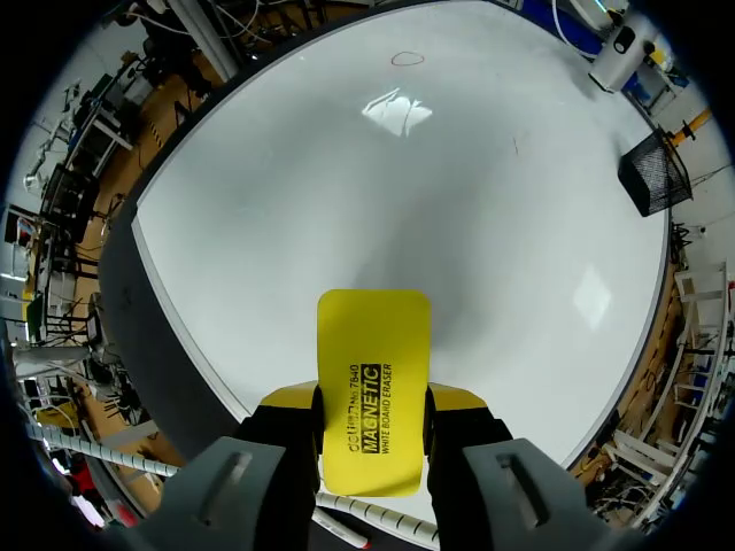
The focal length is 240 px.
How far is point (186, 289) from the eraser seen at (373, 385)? It comes to 8 in.
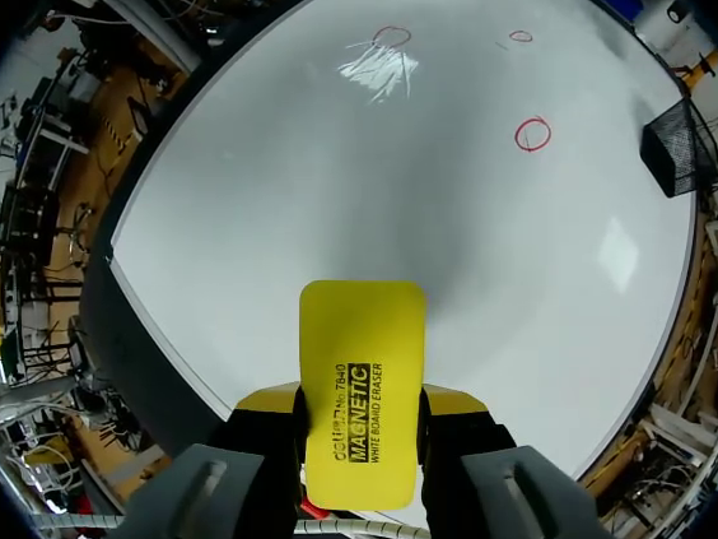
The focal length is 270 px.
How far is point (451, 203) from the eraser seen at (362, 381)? It comes to 5 in.
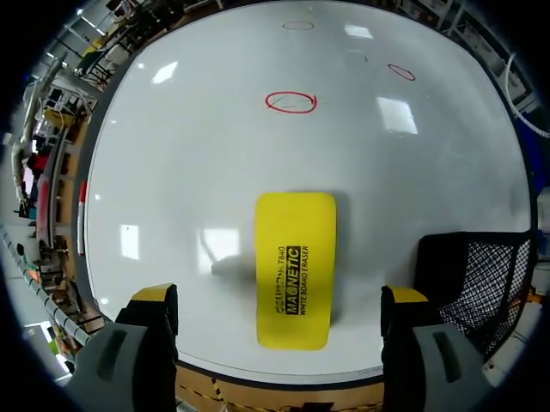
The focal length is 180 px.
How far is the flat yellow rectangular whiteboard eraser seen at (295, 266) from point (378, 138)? It comes to 5 in.
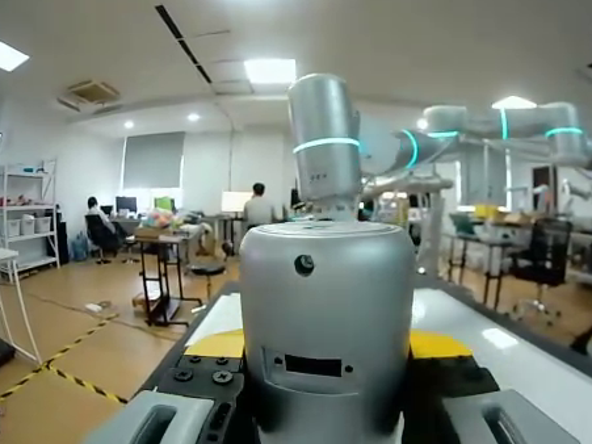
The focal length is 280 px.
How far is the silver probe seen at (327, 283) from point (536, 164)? It comes to 225 in.
